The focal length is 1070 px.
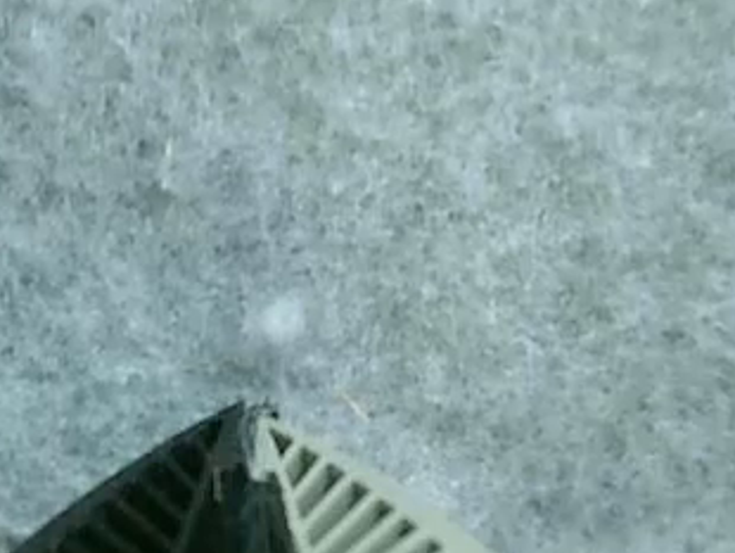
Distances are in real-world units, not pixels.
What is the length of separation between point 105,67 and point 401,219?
0.141 ft

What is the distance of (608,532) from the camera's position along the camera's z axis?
13.5 cm

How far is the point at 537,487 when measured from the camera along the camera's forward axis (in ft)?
0.444

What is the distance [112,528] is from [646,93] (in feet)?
0.278

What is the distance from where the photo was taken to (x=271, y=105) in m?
0.137

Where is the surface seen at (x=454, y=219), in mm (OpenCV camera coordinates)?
(11, -7, 137)

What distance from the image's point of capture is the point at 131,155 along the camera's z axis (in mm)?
135

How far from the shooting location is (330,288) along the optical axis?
0.135m

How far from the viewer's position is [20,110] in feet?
0.445

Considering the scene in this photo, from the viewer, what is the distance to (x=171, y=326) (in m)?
0.133

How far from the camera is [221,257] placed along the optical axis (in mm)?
134

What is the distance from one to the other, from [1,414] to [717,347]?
0.090 m

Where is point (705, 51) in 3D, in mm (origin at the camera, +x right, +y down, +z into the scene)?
(43, -29, 141)

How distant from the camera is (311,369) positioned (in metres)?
0.134

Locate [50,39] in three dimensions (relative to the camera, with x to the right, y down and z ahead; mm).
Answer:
(-41, -31, 137)

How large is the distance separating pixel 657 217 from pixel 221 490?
0.065m

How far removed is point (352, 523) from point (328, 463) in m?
0.010
